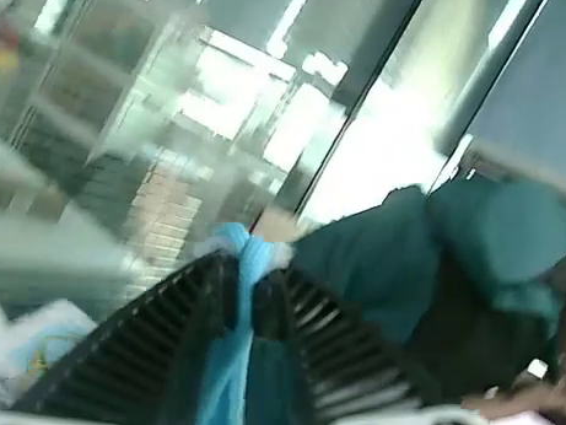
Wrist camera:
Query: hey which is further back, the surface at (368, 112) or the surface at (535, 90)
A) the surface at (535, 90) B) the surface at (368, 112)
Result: A
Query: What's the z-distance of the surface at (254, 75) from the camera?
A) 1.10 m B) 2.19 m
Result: A
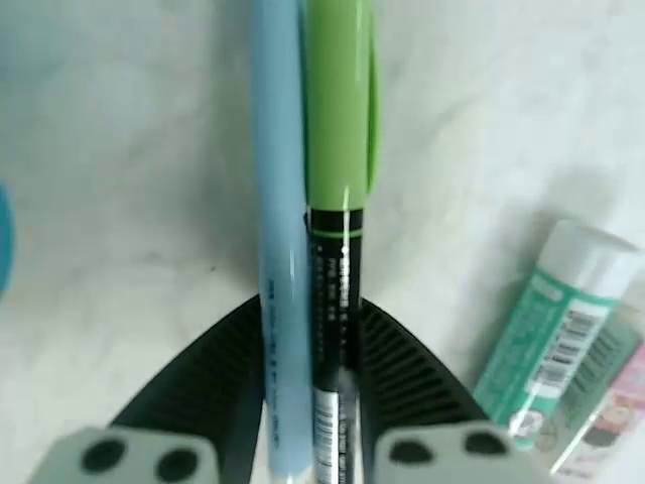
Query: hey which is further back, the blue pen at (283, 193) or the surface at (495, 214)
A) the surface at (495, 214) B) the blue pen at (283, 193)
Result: A
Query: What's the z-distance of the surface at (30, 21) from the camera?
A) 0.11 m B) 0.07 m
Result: A
